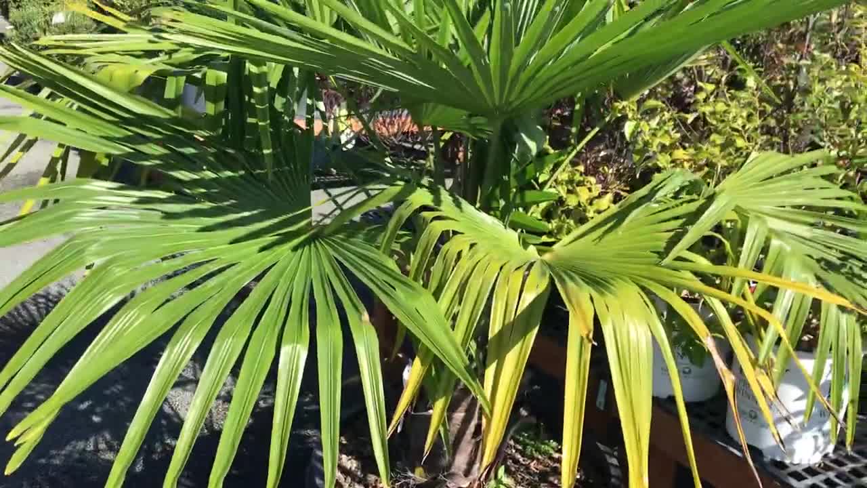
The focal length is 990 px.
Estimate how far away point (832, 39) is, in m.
2.732
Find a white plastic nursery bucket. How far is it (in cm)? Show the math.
Pixel: (796, 407)
Opposite edges: (726, 422), (845, 409)
Apparent span = sqrt((845 - 726)^2 + (422 - 409)^2) = 120 px
Real span ≈ 25.0 cm
Depth = focal length * real span / apparent span = 990 * 25.0 / 120 = 206.2 cm
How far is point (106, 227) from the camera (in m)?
1.852
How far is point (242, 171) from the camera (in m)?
2.103
